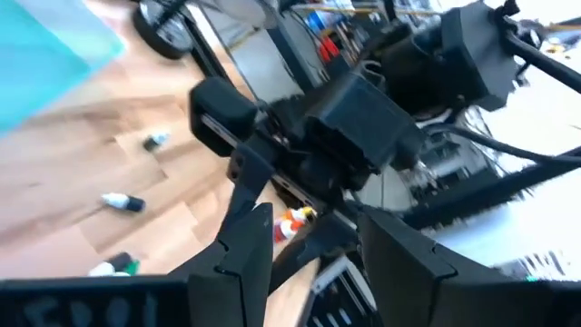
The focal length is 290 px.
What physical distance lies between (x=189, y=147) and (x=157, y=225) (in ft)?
0.582

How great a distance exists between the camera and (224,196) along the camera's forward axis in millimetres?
571

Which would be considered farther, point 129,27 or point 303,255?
point 129,27

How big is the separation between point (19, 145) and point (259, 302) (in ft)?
1.264

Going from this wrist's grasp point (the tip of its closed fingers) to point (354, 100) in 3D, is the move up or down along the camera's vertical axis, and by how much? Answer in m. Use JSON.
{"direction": "up", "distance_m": 0.054}

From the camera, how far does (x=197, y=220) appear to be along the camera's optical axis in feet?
1.586

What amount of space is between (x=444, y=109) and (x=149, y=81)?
520mm

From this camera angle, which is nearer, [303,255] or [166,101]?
[303,255]

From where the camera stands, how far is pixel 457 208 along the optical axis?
1.879 ft

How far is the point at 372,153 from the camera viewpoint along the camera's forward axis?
14.9 cm

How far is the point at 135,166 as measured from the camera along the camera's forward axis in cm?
43.2

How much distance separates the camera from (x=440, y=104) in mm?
186

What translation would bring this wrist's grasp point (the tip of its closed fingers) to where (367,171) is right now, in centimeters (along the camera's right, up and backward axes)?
(3.3, 1.7, -6.3)

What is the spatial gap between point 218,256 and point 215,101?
0.138 m

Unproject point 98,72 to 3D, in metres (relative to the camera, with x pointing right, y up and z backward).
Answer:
(-0.302, 0.148, -0.452)

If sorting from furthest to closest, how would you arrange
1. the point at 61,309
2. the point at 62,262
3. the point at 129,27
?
the point at 129,27, the point at 62,262, the point at 61,309

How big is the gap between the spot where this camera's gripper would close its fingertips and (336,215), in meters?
0.081

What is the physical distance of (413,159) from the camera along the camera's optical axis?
156 millimetres

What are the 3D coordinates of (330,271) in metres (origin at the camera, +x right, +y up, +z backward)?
(0.089, -0.244, -0.692)

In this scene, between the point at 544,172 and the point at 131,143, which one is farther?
the point at 544,172

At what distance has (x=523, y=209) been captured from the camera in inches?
133.42

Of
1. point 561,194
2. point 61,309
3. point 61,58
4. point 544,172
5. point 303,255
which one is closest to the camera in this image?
point 61,309

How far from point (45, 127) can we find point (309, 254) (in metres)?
0.366

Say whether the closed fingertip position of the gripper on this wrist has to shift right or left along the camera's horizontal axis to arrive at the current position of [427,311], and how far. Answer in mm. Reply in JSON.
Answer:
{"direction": "right", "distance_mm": 19}

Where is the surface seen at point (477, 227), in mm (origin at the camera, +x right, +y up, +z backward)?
(2267, -736, -3573)

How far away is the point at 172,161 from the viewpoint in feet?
1.632

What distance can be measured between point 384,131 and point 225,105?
0.099m
